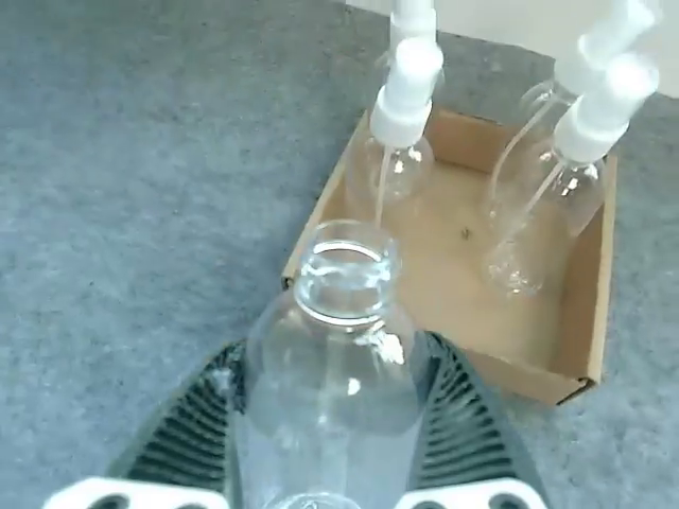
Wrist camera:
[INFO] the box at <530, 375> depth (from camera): 22.3 centimetres.
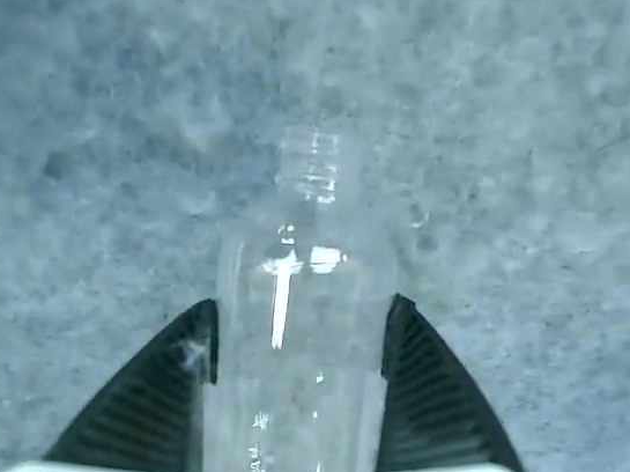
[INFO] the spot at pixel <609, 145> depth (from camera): 14.4 centimetres.
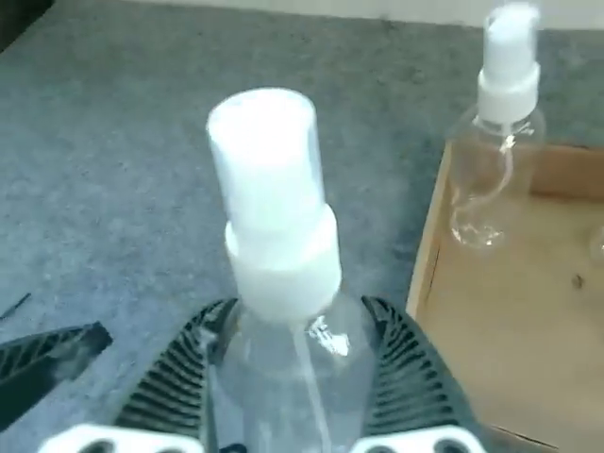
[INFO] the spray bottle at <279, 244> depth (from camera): 7.9 centimetres.
